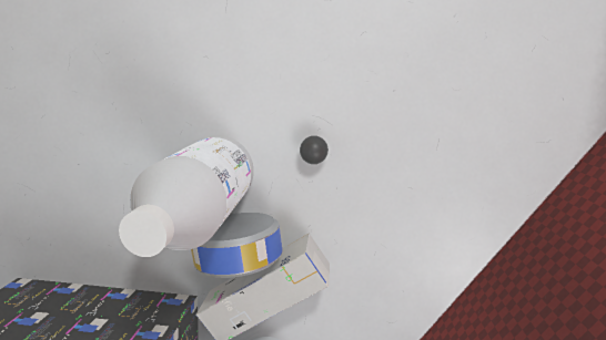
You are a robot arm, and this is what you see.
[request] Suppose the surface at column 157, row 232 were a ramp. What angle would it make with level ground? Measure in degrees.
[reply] 0°
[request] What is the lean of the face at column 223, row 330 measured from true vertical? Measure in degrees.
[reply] 90°
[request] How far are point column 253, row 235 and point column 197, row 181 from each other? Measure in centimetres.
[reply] 9 cm
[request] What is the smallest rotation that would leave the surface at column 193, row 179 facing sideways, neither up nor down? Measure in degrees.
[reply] 30°
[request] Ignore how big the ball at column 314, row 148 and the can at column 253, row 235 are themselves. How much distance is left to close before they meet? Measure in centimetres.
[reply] 6 cm
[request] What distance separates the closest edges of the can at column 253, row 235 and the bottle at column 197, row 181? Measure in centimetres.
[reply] 1 cm
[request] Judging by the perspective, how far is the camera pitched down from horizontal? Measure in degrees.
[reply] 77°
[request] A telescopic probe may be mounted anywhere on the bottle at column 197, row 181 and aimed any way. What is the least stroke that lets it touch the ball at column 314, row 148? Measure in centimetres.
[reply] 5 cm
